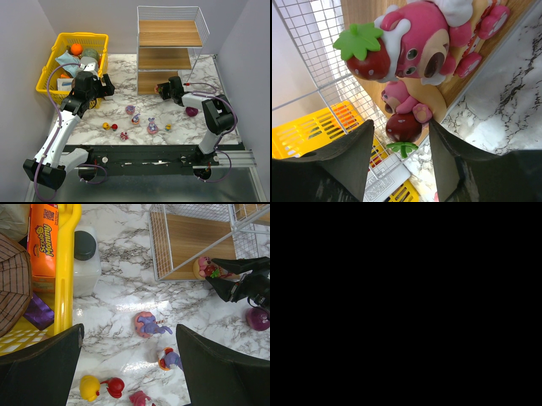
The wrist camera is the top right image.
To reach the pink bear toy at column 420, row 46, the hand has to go right.
